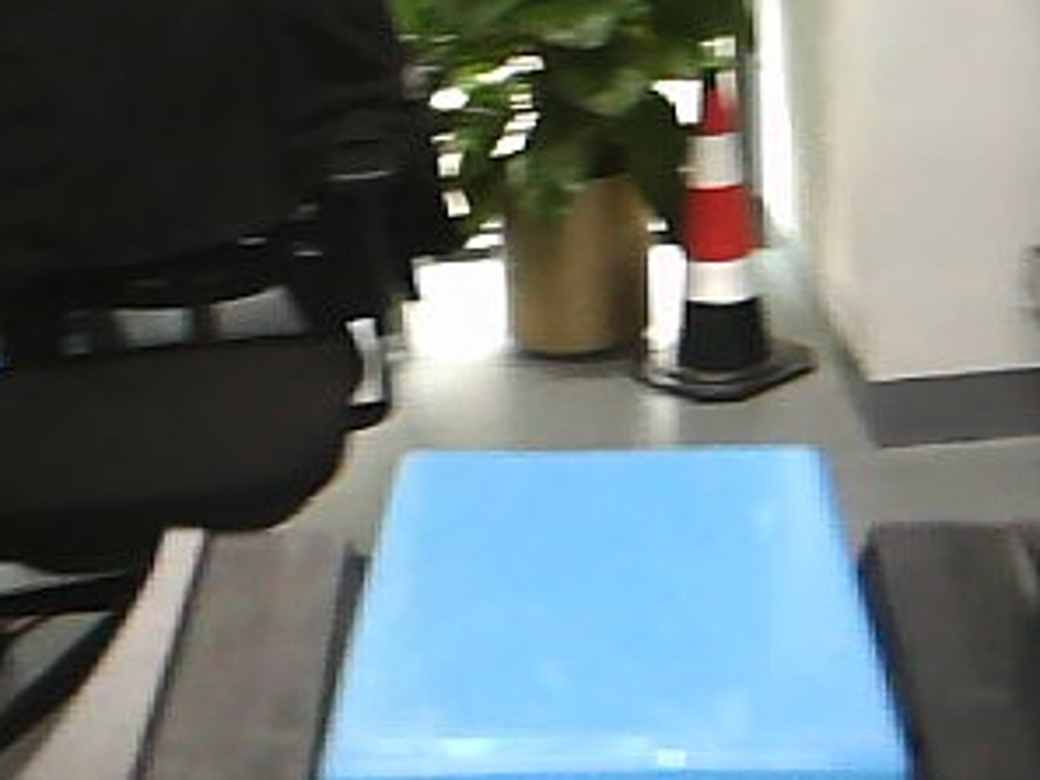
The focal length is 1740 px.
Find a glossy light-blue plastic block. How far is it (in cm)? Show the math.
Location: (614, 757)
Opposite edges: (323, 764), (905, 764)
Size in the image = 905 − 323 = 582 px
True size ≈ 2.8 cm
Depth = focal length × true size ÷ size in the image = 1740 × 2.8 ÷ 582 = 8.4 cm
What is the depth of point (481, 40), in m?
2.732
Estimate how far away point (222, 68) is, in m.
2.136
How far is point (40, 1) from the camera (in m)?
2.103
